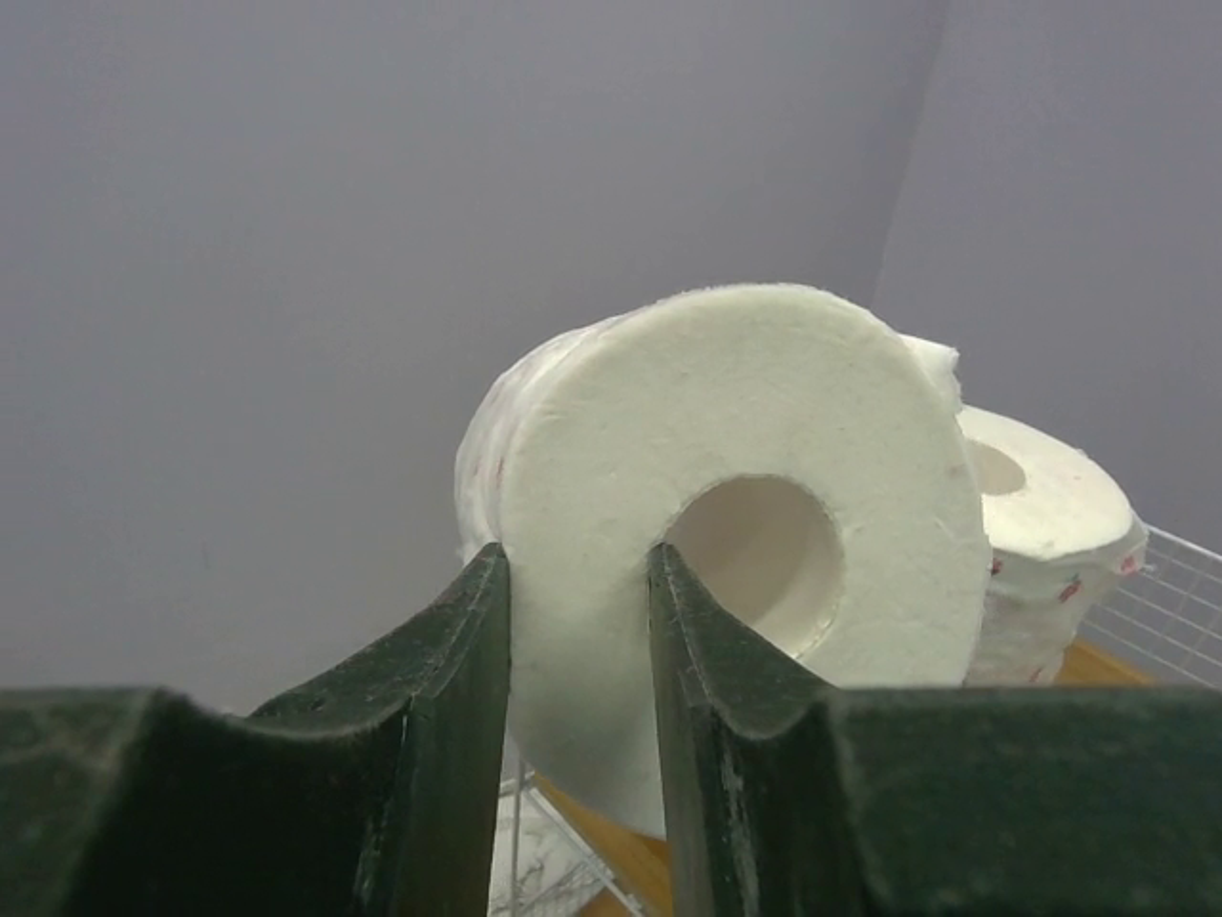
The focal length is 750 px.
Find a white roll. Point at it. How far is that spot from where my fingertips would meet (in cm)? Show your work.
Where the fingertips would meet: pixel (585, 562), depth ≈ 14.9 cm
White roll: pixel (1062, 526), depth ≈ 25.2 cm
Ahead = object depth - fingertip depth = 25.2 - 14.9 = 10.3 cm
Right of the fingertips ≈ 15.7 cm
Down from the fingertips ≈ 0.2 cm
Straight-line distance = √(ahead² + right² + down²) = √(10.3² + 15.7² + 0.2²) = 18.8 cm
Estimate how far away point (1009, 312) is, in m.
0.537
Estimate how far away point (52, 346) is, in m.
0.408
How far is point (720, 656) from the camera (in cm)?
8.9
